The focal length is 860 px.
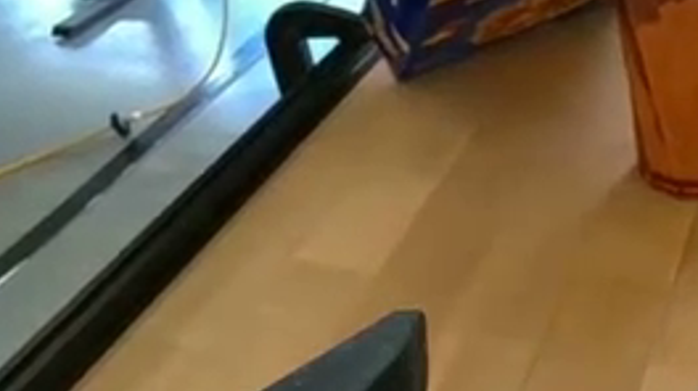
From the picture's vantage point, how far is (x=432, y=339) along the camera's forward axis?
381 mm

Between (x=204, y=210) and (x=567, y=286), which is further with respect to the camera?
(x=204, y=210)

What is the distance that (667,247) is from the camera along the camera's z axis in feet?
1.277

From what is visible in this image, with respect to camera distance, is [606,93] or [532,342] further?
[606,93]

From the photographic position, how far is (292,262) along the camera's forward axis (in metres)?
0.445

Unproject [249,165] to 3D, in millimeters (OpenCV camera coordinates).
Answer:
(-52, -17, 503)

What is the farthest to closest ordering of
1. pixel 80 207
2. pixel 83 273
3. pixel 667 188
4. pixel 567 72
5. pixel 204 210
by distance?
1. pixel 80 207
2. pixel 83 273
3. pixel 567 72
4. pixel 204 210
5. pixel 667 188

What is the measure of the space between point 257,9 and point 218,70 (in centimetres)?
38.3

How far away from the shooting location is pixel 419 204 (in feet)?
1.505

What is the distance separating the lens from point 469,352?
14.55 inches

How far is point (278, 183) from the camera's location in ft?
1.647

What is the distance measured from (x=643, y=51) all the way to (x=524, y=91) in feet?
0.488

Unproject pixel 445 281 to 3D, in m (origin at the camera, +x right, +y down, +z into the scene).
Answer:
(0.047, 0.041, 0.408)

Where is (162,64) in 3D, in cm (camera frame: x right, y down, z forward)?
(-51.4, -37.7, 265.4)

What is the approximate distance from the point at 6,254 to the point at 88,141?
0.436 meters

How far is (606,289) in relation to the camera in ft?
1.239

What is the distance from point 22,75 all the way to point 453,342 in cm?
259.8

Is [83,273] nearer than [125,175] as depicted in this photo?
Yes

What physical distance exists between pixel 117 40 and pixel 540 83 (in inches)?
97.11

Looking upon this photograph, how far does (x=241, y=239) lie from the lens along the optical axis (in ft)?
1.541

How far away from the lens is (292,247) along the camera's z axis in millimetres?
454

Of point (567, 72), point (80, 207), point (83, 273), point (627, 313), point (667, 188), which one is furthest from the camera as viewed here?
point (80, 207)

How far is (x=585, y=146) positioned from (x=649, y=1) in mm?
123
